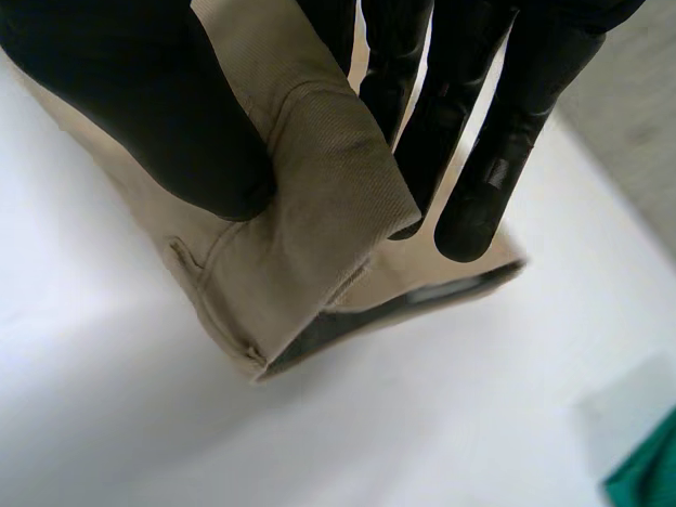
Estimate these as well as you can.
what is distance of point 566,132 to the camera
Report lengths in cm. 65.2
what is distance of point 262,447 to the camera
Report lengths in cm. 21.6
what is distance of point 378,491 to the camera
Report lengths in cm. 23.5
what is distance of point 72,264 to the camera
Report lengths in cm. 21.2
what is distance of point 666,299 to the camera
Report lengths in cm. 54.0
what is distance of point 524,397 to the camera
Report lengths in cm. 32.7
